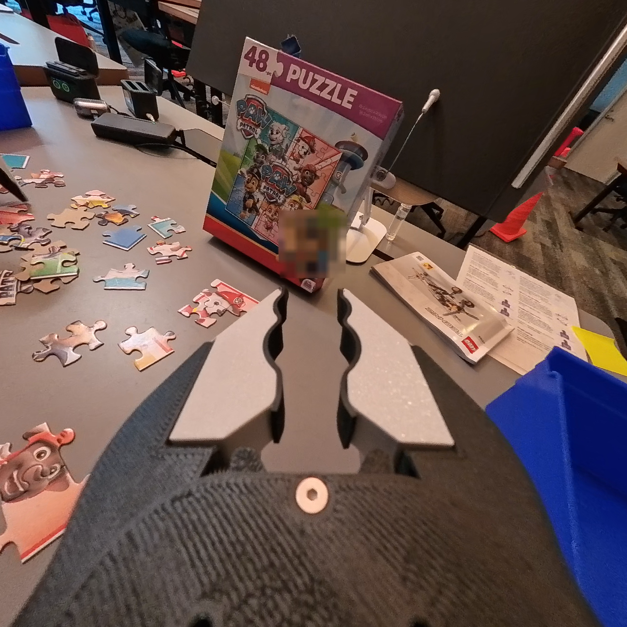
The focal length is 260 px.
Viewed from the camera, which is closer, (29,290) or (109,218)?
(29,290)

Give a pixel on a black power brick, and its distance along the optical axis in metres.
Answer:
(132, 129), 0.479 metres

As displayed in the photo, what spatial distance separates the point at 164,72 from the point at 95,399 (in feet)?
11.091

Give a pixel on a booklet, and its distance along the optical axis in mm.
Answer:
(441,305), 392 mm

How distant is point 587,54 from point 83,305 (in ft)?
1.702

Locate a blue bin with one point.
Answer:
[576,458]

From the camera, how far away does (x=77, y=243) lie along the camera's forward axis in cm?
31.4

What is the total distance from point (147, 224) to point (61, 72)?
0.450 m

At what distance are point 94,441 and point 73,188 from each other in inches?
14.64

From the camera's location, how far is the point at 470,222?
245.4 cm

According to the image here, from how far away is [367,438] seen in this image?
71mm

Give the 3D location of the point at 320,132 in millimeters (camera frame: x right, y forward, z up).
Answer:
(7, 273, 187)

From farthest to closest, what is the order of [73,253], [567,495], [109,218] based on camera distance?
[109,218], [73,253], [567,495]

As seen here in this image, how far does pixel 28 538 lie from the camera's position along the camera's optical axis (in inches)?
6.27

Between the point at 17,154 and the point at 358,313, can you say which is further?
the point at 17,154

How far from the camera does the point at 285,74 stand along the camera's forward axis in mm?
267

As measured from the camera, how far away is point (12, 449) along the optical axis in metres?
0.183

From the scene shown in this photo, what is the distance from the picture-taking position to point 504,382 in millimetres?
333

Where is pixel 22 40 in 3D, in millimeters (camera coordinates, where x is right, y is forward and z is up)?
(-712, 644, 669)

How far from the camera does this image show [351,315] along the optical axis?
10.8 cm

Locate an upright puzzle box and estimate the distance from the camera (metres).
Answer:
(298, 163), 0.289 metres
